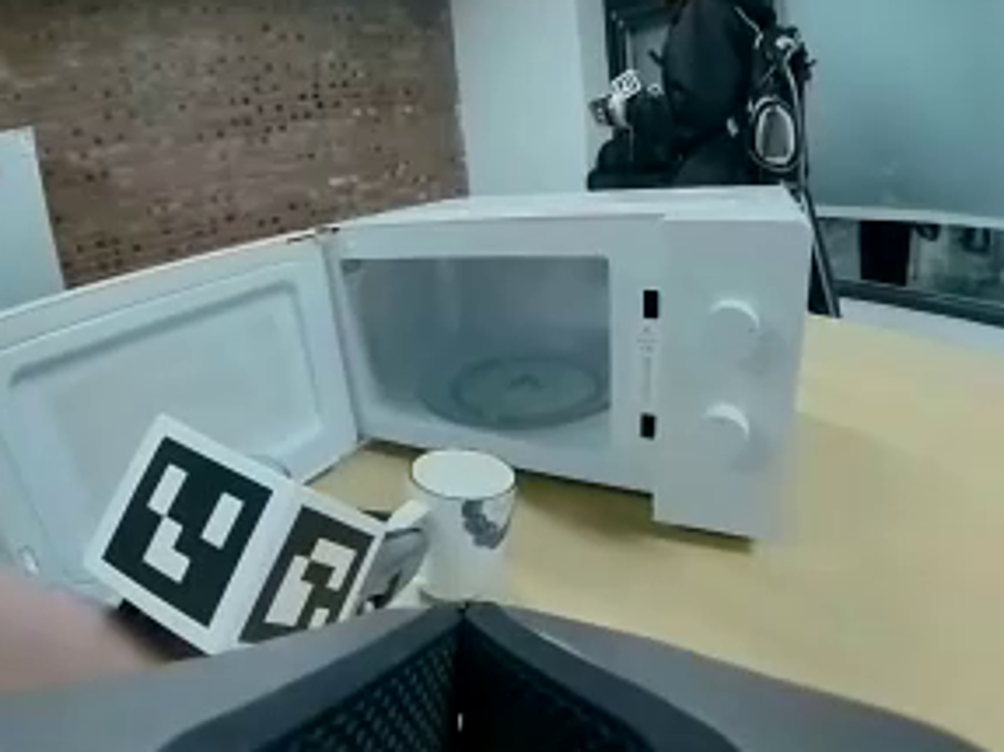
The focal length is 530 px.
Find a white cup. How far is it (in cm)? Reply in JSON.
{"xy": [463, 491], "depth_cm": 34.0}
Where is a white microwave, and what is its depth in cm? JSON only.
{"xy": [620, 337], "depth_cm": 41.3}
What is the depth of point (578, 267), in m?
0.440
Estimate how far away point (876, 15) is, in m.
1.671
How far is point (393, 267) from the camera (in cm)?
55.4
